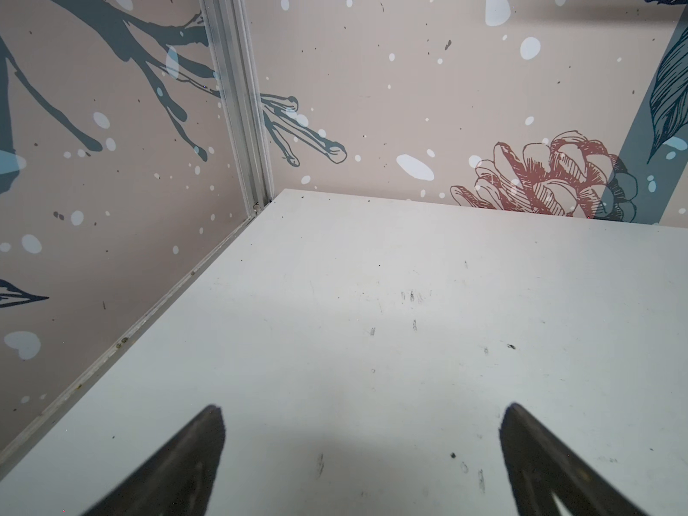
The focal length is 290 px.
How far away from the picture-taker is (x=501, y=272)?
32.0cm

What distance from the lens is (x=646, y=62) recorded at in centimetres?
32.7

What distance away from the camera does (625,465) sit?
175 mm

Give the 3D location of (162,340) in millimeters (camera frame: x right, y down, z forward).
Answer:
(-156, 67, 263)

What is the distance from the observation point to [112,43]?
0.285 meters

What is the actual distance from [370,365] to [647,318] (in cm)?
27.2

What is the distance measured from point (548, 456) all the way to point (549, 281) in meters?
0.295

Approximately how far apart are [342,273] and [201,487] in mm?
247

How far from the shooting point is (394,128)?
1.427ft

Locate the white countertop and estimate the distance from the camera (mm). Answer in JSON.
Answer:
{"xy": [396, 313], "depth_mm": 277}

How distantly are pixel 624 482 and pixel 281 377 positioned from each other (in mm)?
230

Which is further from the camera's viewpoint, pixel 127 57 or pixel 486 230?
pixel 486 230

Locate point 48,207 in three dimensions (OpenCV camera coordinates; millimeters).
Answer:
(-247, -40, 257)

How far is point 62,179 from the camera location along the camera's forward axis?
10.37 inches

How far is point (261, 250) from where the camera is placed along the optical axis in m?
0.369

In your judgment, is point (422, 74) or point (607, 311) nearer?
point (607, 311)

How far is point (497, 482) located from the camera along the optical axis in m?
0.172

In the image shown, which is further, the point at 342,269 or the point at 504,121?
the point at 504,121
